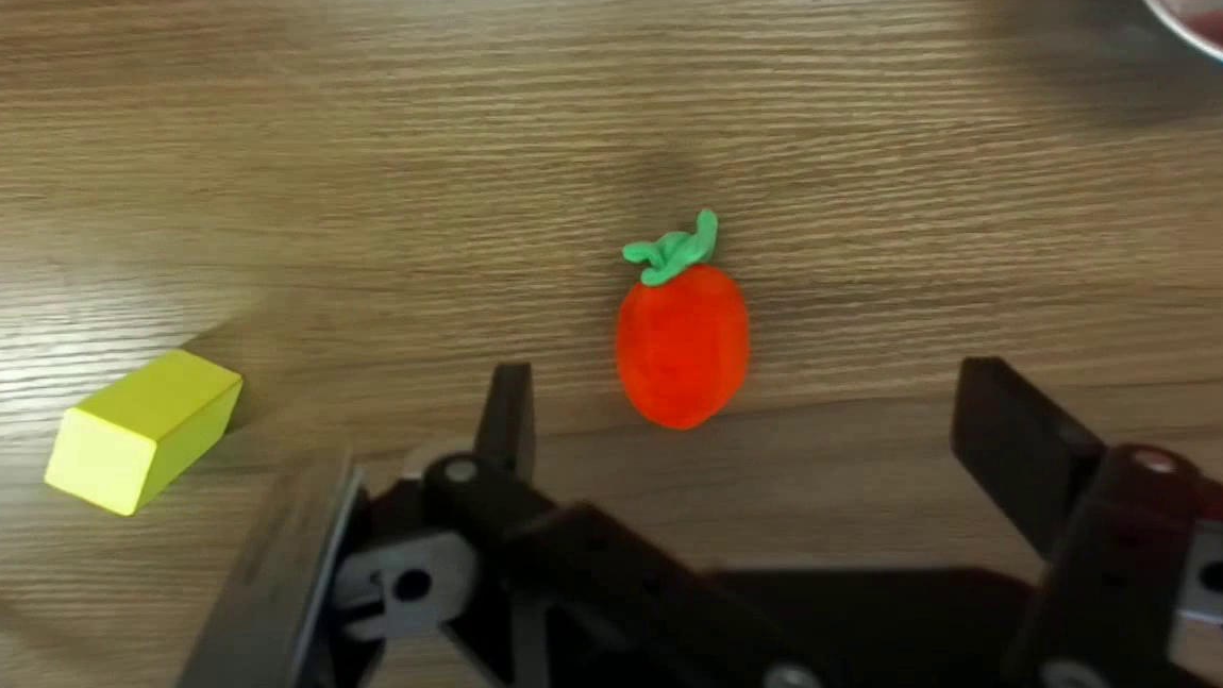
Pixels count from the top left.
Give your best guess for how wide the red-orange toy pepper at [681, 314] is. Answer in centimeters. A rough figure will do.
About 4 centimeters across.
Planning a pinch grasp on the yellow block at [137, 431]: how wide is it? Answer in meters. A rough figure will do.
Around 0.04 meters, I'd say.
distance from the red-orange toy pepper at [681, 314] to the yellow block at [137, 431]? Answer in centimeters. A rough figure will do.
I'd say 19 centimeters.
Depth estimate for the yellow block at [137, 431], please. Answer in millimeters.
Looks like 269 millimeters.
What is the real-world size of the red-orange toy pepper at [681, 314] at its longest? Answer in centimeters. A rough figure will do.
Somewhere around 6 centimeters.
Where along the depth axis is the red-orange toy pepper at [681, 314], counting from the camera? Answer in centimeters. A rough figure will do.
About 25 centimeters from the camera.
